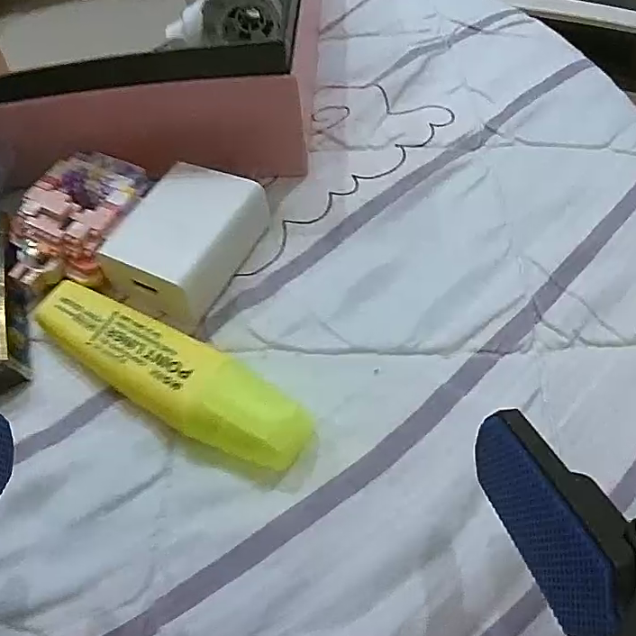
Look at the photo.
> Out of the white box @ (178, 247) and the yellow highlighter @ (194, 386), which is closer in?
The yellow highlighter.
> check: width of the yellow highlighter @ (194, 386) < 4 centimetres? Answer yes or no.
Yes.
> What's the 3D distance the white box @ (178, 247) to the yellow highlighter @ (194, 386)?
Roughly 0.048 metres.
